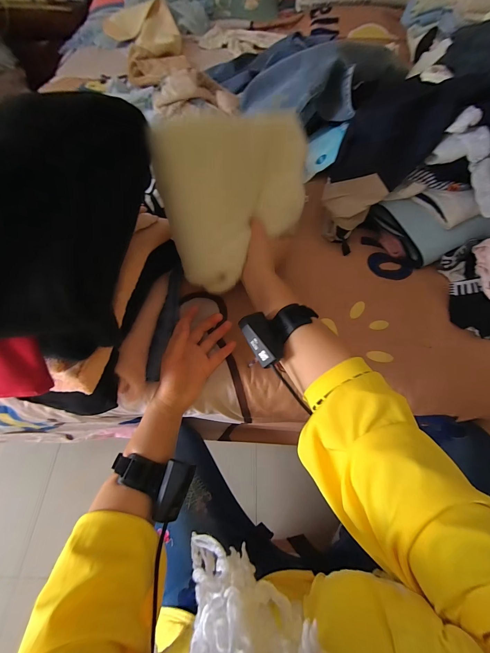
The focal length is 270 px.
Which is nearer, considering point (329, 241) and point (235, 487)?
point (329, 241)

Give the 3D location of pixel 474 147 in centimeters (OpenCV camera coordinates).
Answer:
(35.3, -27.5, 41.9)

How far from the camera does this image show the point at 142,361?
1.329ft

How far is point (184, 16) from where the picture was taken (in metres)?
1.02

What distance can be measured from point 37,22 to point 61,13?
0.12 meters

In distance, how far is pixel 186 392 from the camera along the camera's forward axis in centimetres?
40.7

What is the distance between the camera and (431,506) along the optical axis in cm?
20.1

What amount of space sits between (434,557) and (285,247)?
42.6cm

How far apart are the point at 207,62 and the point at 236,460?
133.4 centimetres

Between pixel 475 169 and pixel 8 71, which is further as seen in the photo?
pixel 8 71

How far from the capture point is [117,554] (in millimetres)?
294

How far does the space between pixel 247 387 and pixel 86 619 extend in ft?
0.95

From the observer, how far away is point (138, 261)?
0.41 metres

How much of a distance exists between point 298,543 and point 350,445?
343 mm

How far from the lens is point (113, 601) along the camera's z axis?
27.2cm

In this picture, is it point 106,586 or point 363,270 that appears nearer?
point 106,586

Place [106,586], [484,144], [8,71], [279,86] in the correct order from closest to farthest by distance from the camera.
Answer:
[106,586]
[484,144]
[279,86]
[8,71]

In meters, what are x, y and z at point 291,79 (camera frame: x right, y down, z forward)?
(0.099, -0.526, 0.582)

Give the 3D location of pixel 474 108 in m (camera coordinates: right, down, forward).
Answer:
(0.355, -0.337, 0.423)

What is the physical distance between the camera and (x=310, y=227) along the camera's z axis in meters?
0.58

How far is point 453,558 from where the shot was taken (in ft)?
0.59

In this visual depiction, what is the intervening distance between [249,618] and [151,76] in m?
1.30

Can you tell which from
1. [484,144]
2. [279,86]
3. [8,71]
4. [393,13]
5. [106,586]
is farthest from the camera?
[8,71]
